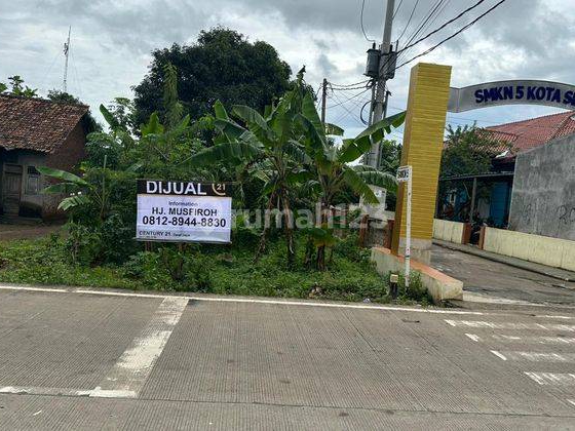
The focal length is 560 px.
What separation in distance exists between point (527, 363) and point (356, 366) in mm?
2182

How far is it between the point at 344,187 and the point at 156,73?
22.1m

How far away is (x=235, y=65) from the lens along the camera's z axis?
30729 mm

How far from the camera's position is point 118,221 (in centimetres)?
1197

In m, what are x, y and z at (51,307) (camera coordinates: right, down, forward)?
(-3.46, 1.35, 8.29)

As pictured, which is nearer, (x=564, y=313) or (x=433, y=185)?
(x=564, y=313)

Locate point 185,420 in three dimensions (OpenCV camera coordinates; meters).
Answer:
(-0.84, 1.68, 4.63)

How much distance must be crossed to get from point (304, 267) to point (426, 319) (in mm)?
4035

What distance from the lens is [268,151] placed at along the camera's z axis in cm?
1192

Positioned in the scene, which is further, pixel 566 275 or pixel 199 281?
pixel 566 275

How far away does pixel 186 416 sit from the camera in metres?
4.71

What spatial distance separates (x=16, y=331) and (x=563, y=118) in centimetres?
3555

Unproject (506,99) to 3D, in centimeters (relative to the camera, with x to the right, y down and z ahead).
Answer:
(492, -262, 1263)

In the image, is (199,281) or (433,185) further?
(433,185)

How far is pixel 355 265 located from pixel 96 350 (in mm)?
8317

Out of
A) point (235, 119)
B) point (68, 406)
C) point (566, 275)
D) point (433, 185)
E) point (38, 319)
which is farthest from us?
point (235, 119)

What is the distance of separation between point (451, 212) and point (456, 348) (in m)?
27.0

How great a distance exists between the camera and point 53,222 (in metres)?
24.8

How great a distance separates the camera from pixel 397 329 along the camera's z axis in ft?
26.7

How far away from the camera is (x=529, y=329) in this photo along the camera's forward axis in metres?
8.64

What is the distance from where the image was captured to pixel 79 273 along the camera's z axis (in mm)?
10624

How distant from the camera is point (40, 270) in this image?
10.5 metres

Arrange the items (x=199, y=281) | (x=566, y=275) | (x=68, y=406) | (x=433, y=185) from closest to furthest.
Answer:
(x=68, y=406) < (x=199, y=281) < (x=433, y=185) < (x=566, y=275)
